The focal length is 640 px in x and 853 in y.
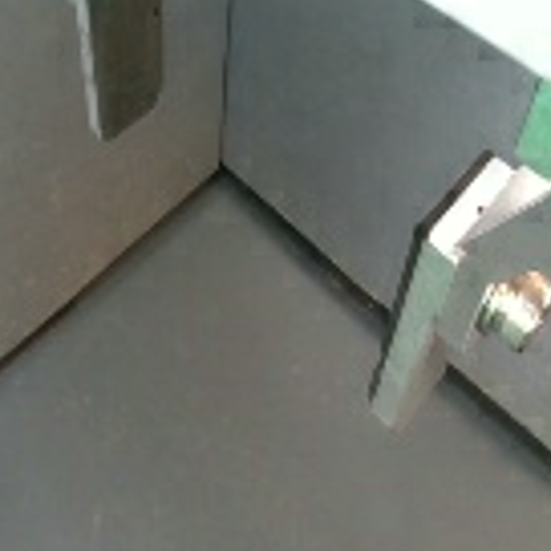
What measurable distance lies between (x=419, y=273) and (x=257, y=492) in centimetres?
21.0

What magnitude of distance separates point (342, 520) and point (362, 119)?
0.565 feet

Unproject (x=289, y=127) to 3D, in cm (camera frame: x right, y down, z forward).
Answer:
(0.8, -6.6, 39.6)

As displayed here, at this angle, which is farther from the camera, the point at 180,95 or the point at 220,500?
the point at 180,95

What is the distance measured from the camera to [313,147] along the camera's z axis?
389 mm

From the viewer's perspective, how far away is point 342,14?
387mm

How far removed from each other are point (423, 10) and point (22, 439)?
0.905ft

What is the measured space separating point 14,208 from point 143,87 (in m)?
0.21

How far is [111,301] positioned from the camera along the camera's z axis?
0.36 meters

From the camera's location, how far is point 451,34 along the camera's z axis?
0.36 metres

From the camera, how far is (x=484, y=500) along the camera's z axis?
0.32 meters

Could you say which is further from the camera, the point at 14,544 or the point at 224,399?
the point at 224,399

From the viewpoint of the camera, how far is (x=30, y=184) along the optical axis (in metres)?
0.34

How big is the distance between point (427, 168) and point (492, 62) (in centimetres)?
5.0

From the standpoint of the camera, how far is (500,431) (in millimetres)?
338

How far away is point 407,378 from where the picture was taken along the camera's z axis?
12.6 cm

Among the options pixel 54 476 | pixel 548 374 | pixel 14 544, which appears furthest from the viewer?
pixel 548 374

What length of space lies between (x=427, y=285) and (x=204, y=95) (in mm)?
312

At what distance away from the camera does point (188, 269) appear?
378 mm

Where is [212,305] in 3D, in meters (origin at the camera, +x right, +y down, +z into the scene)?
(-0.037, 0.013, 0.365)

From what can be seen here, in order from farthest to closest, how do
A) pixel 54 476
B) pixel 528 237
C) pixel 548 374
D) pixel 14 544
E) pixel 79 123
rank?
pixel 79 123 → pixel 548 374 → pixel 54 476 → pixel 14 544 → pixel 528 237

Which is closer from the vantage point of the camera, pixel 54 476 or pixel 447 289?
pixel 447 289

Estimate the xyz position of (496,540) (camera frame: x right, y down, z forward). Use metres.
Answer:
(0.105, 0.095, 0.306)
